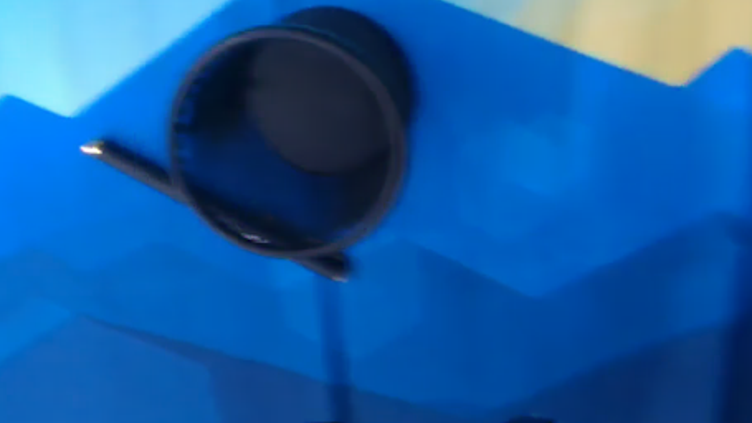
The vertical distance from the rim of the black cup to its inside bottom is 0.090 m.
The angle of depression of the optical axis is 69°.
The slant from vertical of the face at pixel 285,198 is 2°.
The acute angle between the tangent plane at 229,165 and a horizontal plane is 89°.
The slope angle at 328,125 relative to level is 1°.
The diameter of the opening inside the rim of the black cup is 0.084 m.
